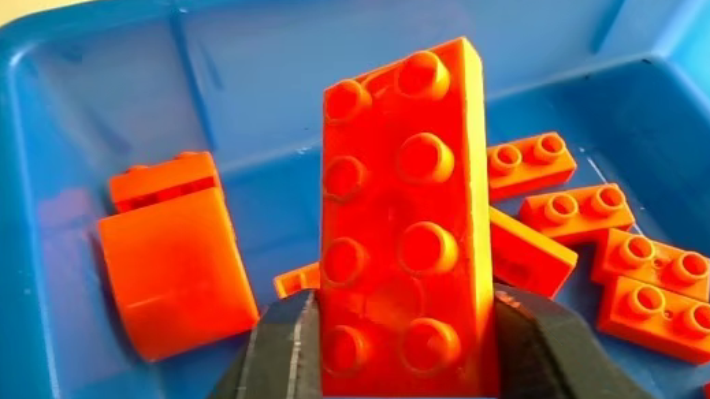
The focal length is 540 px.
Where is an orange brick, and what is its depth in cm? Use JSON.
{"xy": [412, 213], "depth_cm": 8.9}
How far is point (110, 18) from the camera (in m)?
0.121
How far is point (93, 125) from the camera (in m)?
0.141
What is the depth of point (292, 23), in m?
0.138
